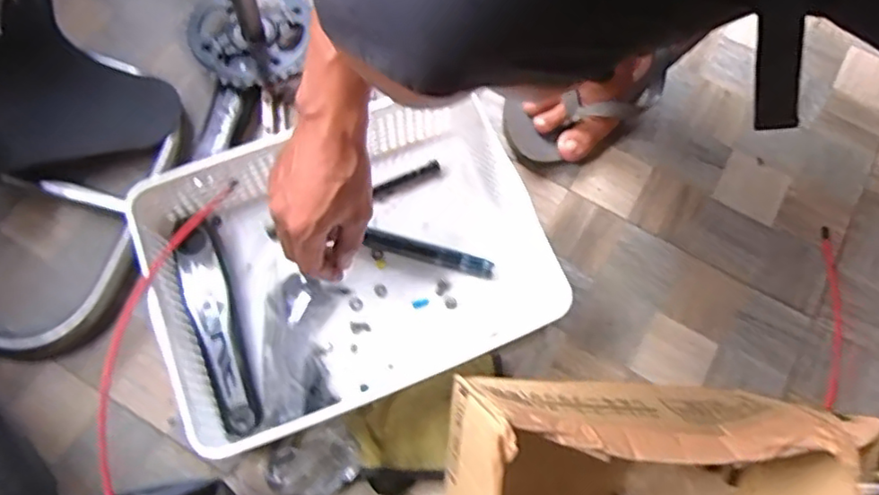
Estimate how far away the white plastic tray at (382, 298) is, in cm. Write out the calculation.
Edge pixels: (154, 333), (525, 188)
Real size ~ 36.1 cm
Size in the image = sqrt((525 - 154)**2 + (333 - 188)**2) = 398 px
Focal length ~ 640 px
Depth = focal length * real size / size in the image = 640 * 36.1 / 398 = 58.1 cm
